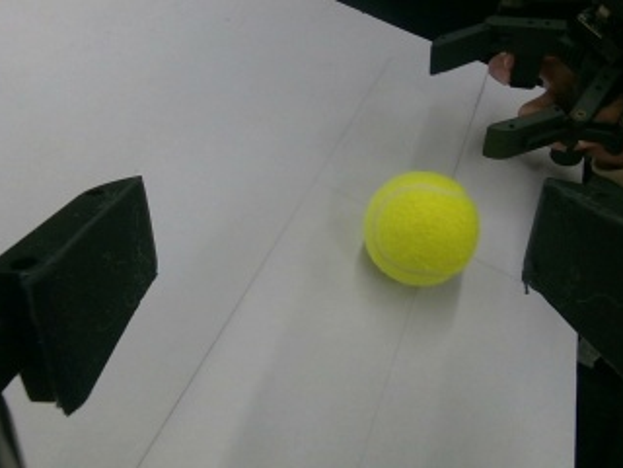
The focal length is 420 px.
What's the camera's distance to the surface at (94, 328)? Seen from the camera, the surface at (94, 328) lies at a depth of 2.9 inches.
How long would a straight line from the ball at (421, 229) to the surface at (94, 328) be? The vector from the ball at (421, 229) to the surface at (94, 328) has a length of 6.9 inches.
distance the surface at (503, 129) and the surface at (618, 53) The surface at (503, 129) and the surface at (618, 53) sit about 3.4 inches from each other.
Find the distance between the ball at (421, 229) and the camera. Along the camera's viewing axis, the ball at (421, 229) is 8.6 inches out.
Give me the range from the camera to the surface at (503, 129). Measured from the camera, the surface at (503, 129) is 8.9 inches away.
